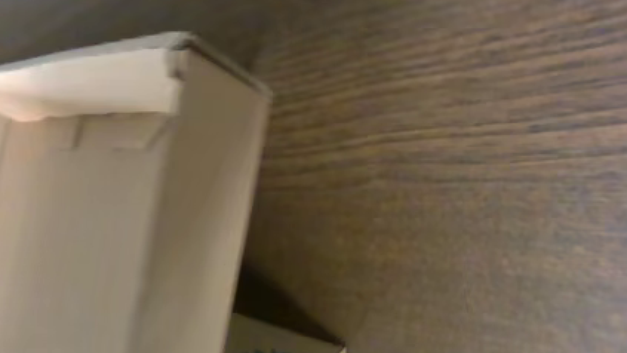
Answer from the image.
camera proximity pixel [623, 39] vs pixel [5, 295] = pixel [623, 39]
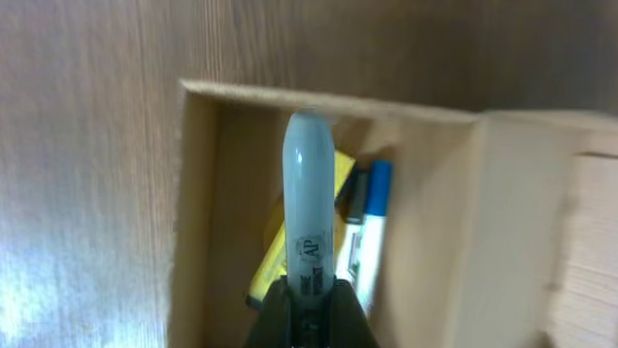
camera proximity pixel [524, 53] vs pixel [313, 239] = pixel [313, 239]
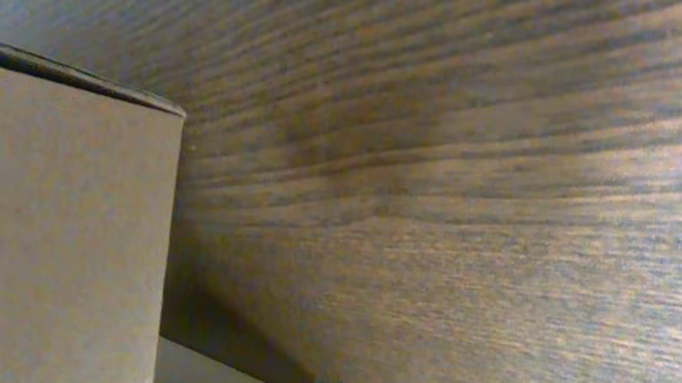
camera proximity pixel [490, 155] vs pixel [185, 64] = pixel [490, 155]
